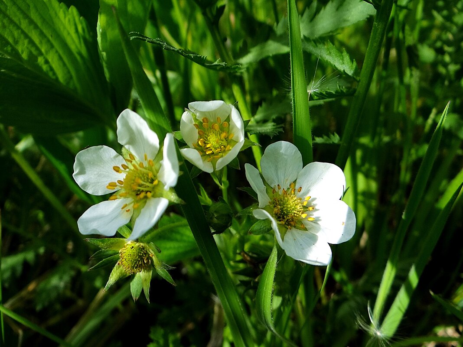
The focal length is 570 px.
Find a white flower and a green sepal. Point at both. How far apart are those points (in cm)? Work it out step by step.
White flower: pixel (127, 178), depth: about 9.9 cm
Green sepal: pixel (109, 242), depth: about 10.2 cm
Gap in the image plane: about 1.2 cm
Depth gap = 10.2 - 9.9 = 0.3 cm
Total distance = sqrt(gap in the image plane^2 + depth gap^2) = sqrt(1.2^2 + 0.3^2) = 1.2 cm
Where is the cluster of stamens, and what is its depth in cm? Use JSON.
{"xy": [135, 181], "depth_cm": 9.7}
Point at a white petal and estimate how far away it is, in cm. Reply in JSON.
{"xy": [169, 163], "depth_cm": 8.5}
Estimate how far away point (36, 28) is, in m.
0.11
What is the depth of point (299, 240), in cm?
9.9
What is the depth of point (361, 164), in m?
0.14
